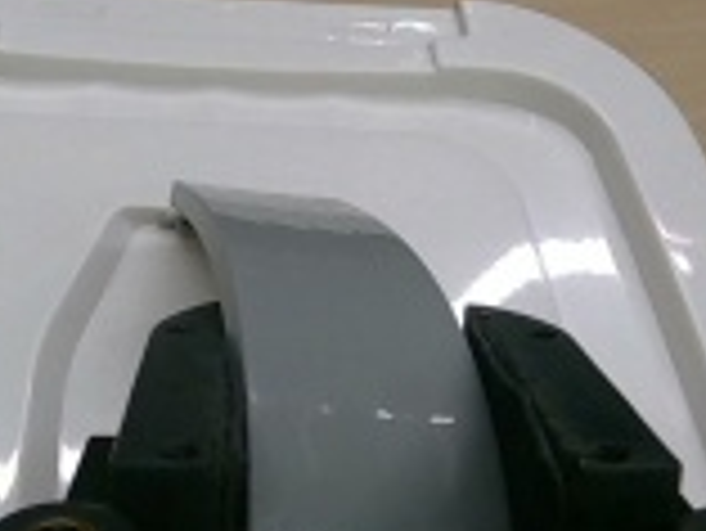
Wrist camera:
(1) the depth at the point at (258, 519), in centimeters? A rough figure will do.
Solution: Roughly 8cm.
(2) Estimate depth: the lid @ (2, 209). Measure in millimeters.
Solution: The camera is 165mm from the lid @ (2, 209).
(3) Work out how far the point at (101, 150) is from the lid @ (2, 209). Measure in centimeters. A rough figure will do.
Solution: About 2cm apart.
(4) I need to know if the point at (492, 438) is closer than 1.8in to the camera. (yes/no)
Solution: No.
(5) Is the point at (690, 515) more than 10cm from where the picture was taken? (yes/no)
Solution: No.
